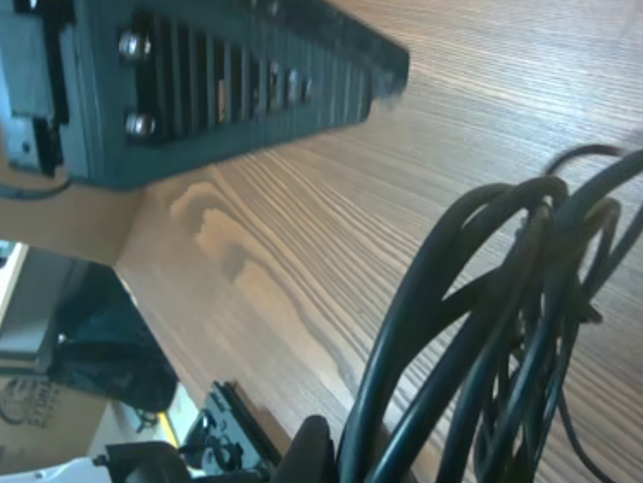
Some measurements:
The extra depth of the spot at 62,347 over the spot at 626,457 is 192.1 cm.
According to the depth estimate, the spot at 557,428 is 32.7 cm from the camera.
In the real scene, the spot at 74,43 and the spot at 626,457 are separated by 32.2 cm, point to point.
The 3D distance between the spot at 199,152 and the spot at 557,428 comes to 28.0 cm.
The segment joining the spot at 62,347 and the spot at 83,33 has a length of 232.4 cm.
